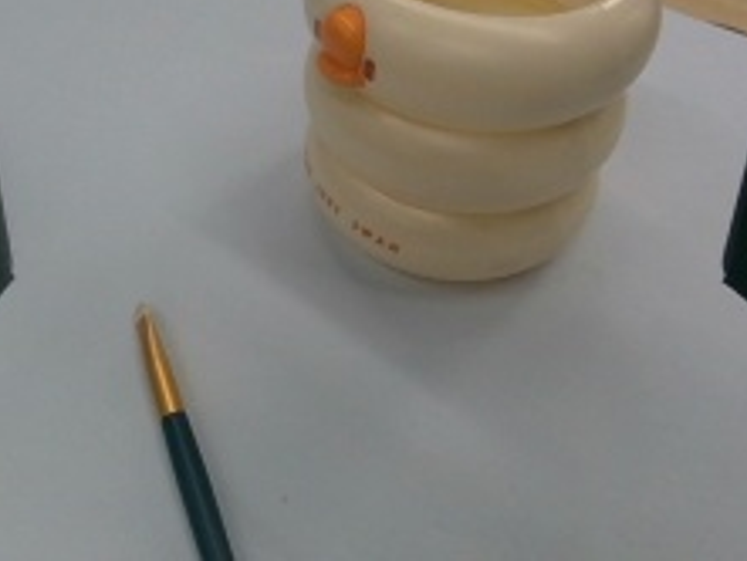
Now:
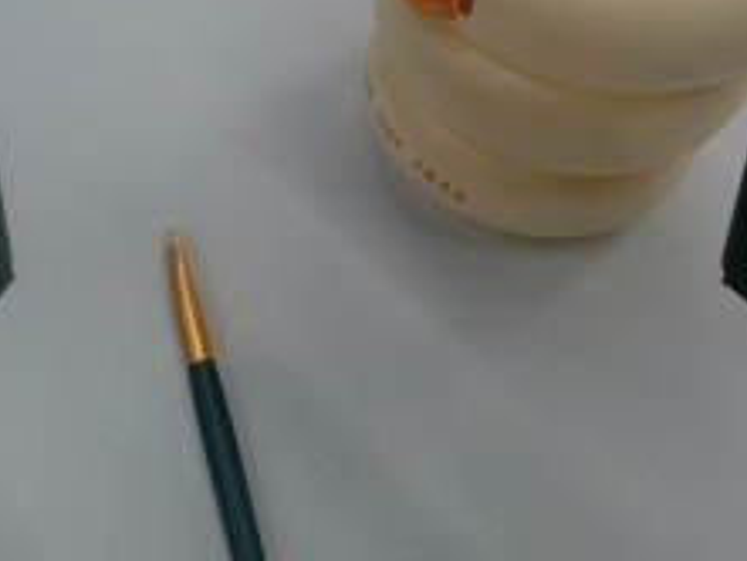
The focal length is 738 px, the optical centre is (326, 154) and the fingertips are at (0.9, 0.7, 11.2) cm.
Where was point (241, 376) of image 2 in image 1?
[211, 425]
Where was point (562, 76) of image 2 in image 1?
[457, 120]
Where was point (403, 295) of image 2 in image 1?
[354, 342]
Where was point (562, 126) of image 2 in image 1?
[468, 167]
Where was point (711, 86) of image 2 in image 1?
[582, 117]
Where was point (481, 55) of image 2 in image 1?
[392, 116]
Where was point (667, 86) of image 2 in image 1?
[543, 118]
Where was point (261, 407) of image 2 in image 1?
[231, 450]
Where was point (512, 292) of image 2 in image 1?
[452, 330]
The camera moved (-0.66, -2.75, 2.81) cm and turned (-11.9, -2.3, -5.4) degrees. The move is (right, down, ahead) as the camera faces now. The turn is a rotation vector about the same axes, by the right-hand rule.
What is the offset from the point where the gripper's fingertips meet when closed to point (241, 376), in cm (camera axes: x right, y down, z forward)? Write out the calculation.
Same point in image 1: (211, 425)
Lens distortion: small
Without the rotation = (211, 425) rotated by (11.9, 2.3, 5.4) degrees = (230, 251)
Disparity in y = 251 - 376 = -125 px
Pixels from centre = 251 - 154 = 97 px
Depth = (focal length * move down - pixels from centre * move ahead) / disparity = (738 * (-2.75) - 97 * 2.81) / (-125) = (-2029.5 - 272.57) / (-125) = -2302.07 / (-125) = 18.4 cm
Right of the camera = (x - centre x) * depth / focal length = (241 - 326) * 18.4 / 738 = -2.1 cm
Down from the camera = (y - centre y) * depth / focal length = (376 - 154) * 18.4 / 738 = 5.5 cm
From the fingertips = (right, down, depth) - fingertips = (-2.1, 5.5, 18.4) - (0.9, 0.7, 11.2) = (-3.0, 4.8, 7.2) cm
Between the fingers? no
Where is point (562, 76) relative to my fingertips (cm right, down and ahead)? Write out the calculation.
Same point in image 1: (457, 120)
Lens distortion: small
Without the rotation = (457, 120) rotated by (11.9, 2.3, 5.4) degrees = (502, -23)
Disparity in y = -23 - 76 = -99 px
Pixels from centre = -23 - 154 = -177 px
Depth = (focal length * move down - pixels from centre * move ahead) / disparity = (738 * (-2.75) - (-177) * 2.81) / (-99) = (-2029.5 - (-497.37)) / (-99) = -1532.13 / (-99) = 15.5 cm
Right of the camera = (x - centre x) * depth / focal length = (562 - 326) * 15.5 / 738 = 5.0 cm
Down from the camera = (y - centre y) * depth / focal length = (76 - 154) * 15.5 / 738 = -1.6 cm
From the fingertips = (right, down, depth) - fingertips = (5.0, -1.6, 15.5) - (0.9, 0.7, 11.2) = (4.1, -2.3, 4.3) cm
Between the fingers? no
